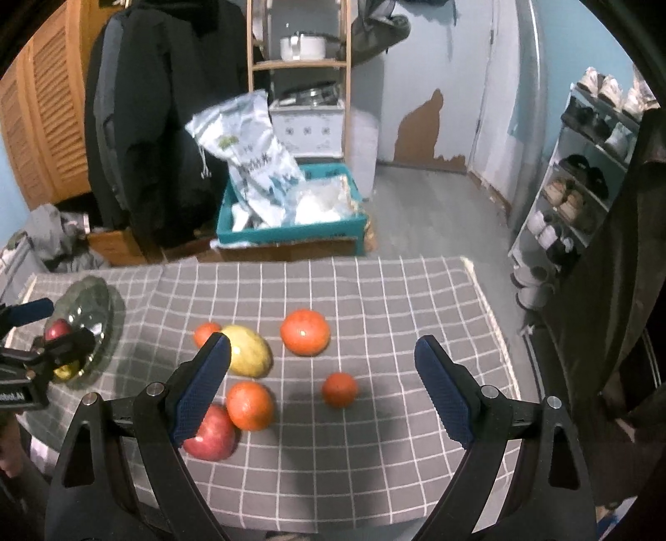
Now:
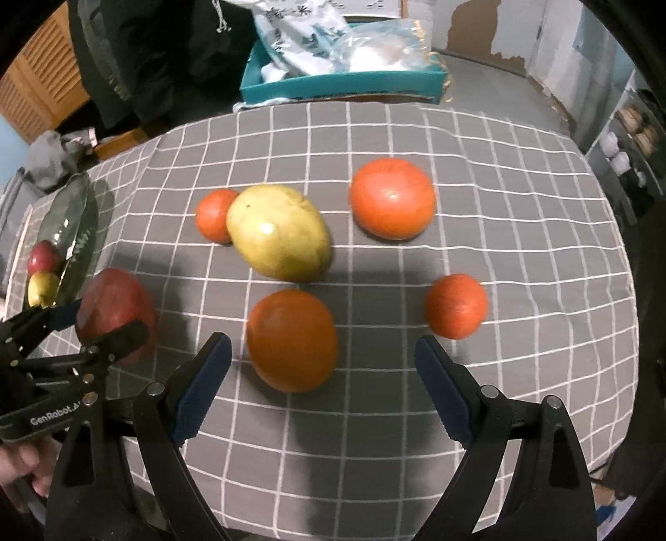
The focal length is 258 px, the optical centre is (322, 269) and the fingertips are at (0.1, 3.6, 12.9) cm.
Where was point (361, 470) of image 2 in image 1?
[290, 477]
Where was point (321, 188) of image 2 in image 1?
[267, 323]
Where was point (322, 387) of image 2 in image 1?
[265, 431]
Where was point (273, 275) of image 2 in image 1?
[239, 374]
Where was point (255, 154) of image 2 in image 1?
[228, 296]
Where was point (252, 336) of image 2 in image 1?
[227, 405]
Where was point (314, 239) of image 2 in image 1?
[261, 356]
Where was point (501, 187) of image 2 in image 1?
[386, 313]
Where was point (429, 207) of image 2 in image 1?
[322, 338]
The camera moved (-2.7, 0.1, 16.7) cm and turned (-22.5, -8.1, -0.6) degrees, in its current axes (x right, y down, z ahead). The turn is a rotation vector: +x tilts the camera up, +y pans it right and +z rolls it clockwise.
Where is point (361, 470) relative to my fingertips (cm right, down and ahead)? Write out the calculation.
In image 1: (290, 477)
Lens distortion: too large to triangulate
Depth by eye ≈ 13.1 cm
Right of the camera ≈ 2.6 cm
Down from the camera ≈ 13.4 cm
Offset = (right, down, depth) − fingertips = (2.6, 13.4, 13.1) − (0.1, 3.6, 12.9) = (2.5, 9.8, 0.2) cm
Between the fingers? no
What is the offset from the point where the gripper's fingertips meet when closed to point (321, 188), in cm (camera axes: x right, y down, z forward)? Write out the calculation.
In image 1: (267, 323)
Lens distortion: too large to triangulate
Depth by eye ≈ 22.8 cm
Right of the camera ≈ -0.1 cm
Down from the camera ≈ -7.4 cm
Offset = (right, down, depth) − fingertips = (-0.1, -7.4, 22.8) − (0.1, 3.6, 12.9) = (-0.2, -11.0, 9.9) cm
Between the fingers? no
